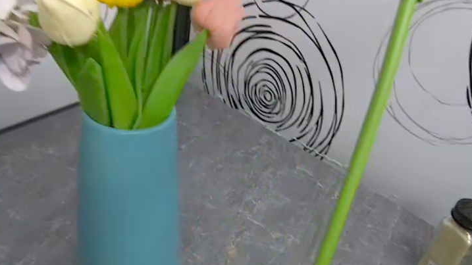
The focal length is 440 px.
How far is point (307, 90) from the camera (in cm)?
76.1
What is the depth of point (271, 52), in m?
0.779
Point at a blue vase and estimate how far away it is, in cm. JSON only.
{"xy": [130, 193], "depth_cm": 33.6}
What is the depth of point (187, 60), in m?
0.324
